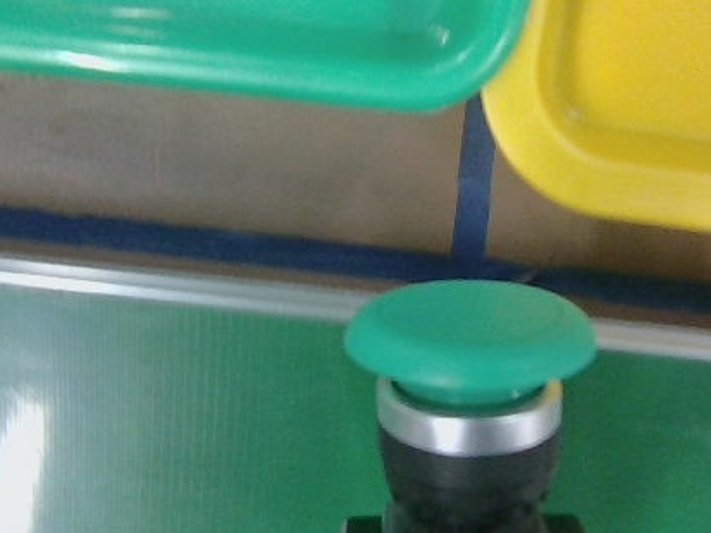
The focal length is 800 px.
> How much distance separates the camera from the spot at pixel (298, 532) (centimeters)? No need to be exact.
18 centimetres
> How much distance separates the camera from the spot at pixel (506, 23) (centimeters)? No need to be exact.
19 centimetres
> How much distance separates the camera from the spot at pixel (550, 287) (centimeters)? No need to be exact.
24 centimetres
> How much distance separates the camera from the spot at pixel (565, 451) (centimeters)? No need to be exact.
17 centimetres
> How much distance separates the camera from the spot at pixel (80, 303) (centimeters)? No need to be exact.
17 centimetres
